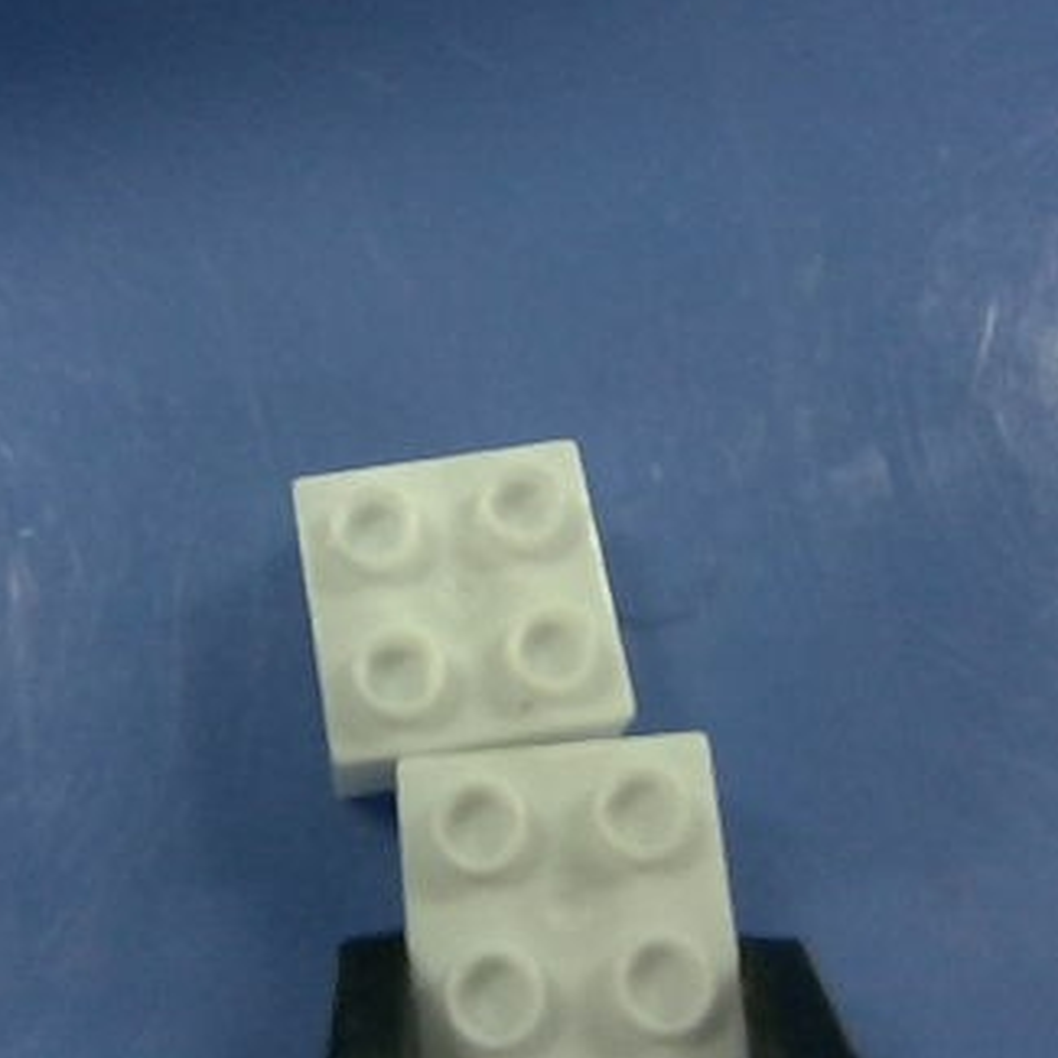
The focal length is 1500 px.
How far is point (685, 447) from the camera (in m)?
0.188
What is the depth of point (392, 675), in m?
0.154
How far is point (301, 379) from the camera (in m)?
0.188
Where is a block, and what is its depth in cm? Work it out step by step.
Pixel: (568, 887)
Endpoints: (409, 927), (727, 899)
Size in pixels = √((727 − 409)² + (927 − 899)²) = 319 px
Actual size ≈ 3.1 cm
Distance from the camera = focal length × actual size ÷ size in pixels = 1500 × 3.1 ÷ 319 = 14.6 cm
